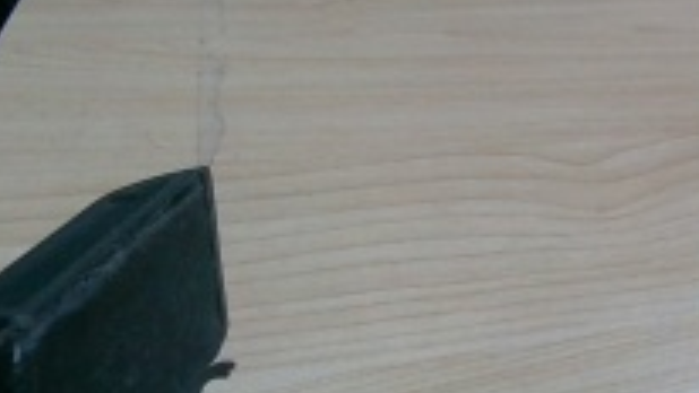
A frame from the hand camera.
### closer one? pixel (252, 299) / pixel (687, 384)
pixel (687, 384)

### I'm wondering how far pixel (436, 228) is from pixel (76, 387). Use inches.
6.1

### Estimate the distance between the camera and pixel (476, 357). Use inches.
6.8

### Is pixel (76, 387) more remote from the camera than pixel (357, 171)?
no

### what is distance of pixel (442, 42) to the camera
Use inches.
12.6

### How far away from the viewer does pixel (436, 228) sit? Use inches.
8.4

